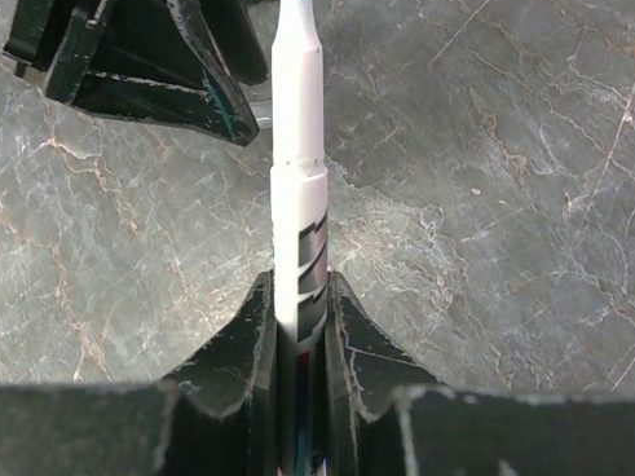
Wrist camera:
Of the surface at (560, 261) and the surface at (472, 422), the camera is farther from the surface at (560, 261).
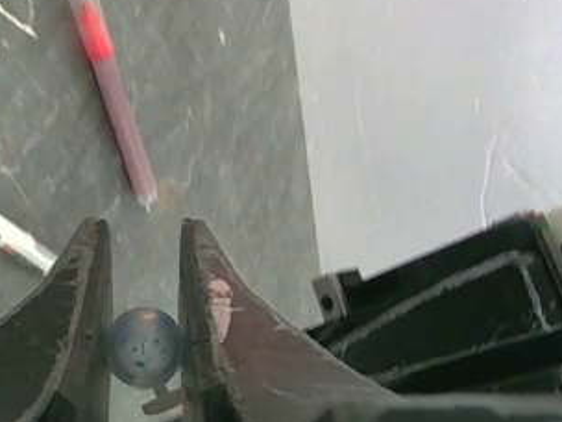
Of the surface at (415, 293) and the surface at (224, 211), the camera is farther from the surface at (224, 211).
